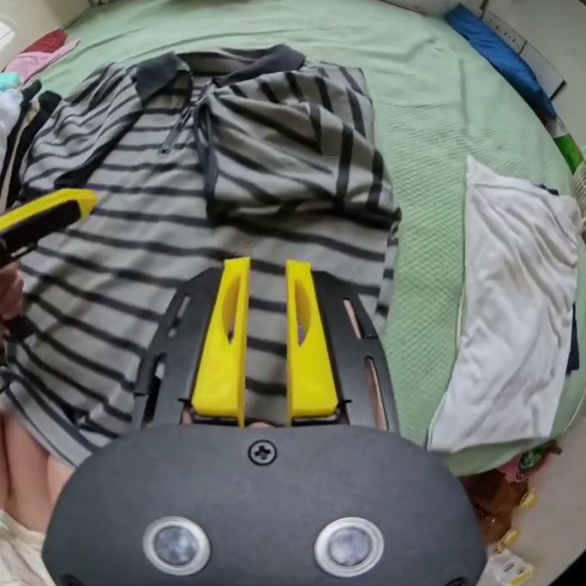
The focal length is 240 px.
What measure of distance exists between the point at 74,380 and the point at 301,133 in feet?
1.17

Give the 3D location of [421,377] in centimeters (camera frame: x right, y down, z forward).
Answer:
(12.2, 8.1, 20.4)

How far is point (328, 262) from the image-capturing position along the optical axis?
210 millimetres

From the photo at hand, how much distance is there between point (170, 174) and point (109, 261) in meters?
0.12

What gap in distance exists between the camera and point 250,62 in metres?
0.24

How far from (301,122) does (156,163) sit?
17.2 cm

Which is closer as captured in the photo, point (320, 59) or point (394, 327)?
point (394, 327)

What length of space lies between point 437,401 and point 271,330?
181 mm

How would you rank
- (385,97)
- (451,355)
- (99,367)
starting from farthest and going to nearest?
1. (385,97)
2. (451,355)
3. (99,367)

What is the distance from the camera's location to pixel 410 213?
228 mm

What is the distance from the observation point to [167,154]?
0.23m

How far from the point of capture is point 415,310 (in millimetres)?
213

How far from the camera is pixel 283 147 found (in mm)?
216

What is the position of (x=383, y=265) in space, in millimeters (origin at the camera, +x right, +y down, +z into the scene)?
(85, -25, 215)

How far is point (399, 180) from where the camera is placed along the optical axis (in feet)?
0.77

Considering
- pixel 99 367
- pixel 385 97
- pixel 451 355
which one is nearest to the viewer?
pixel 99 367

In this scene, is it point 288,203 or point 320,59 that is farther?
point 320,59

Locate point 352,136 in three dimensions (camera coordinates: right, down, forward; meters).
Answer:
(0.062, -0.153, 0.203)

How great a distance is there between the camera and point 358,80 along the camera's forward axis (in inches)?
10.04

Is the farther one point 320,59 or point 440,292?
point 320,59

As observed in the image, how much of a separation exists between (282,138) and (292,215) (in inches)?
3.55

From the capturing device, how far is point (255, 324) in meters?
0.20

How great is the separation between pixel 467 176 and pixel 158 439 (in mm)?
356
